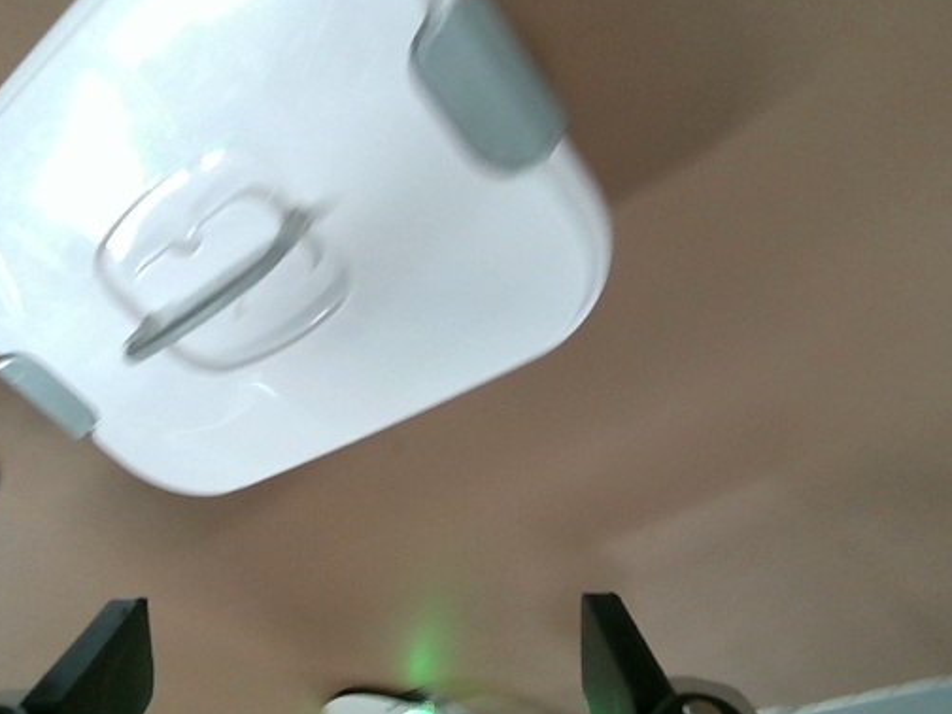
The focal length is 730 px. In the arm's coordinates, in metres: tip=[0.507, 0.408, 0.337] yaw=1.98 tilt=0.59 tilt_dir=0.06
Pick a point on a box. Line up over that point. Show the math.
Box: at (257, 187)
Where the gripper would land: (480, 217)
Error right in the image ≈ -0.099 m
Error up in the image ≈ 0.005 m
Image right, in the arm's axes = (cos(yaw), sin(yaw)) = (cos(1.98), sin(1.98)) = (-0.398, 0.917)
Image up, in the arm's axes = (-sin(yaw), cos(yaw)) = (-0.917, -0.398)
Move = error right × image right + error up × image up = -0.099 × (-0.398, 0.917) + 0.005 × (-0.917, -0.398) = (0.035, -0.093) m
New position = tip + move = (0.507, 0.408) + (0.035, -0.093) = (0.542, 0.315) m
Distance to move = √(0.035² + (-0.093)²) = 0.099 m
Already lined up (within 0.02 m)? 0.099 ≥ 0.02, so no
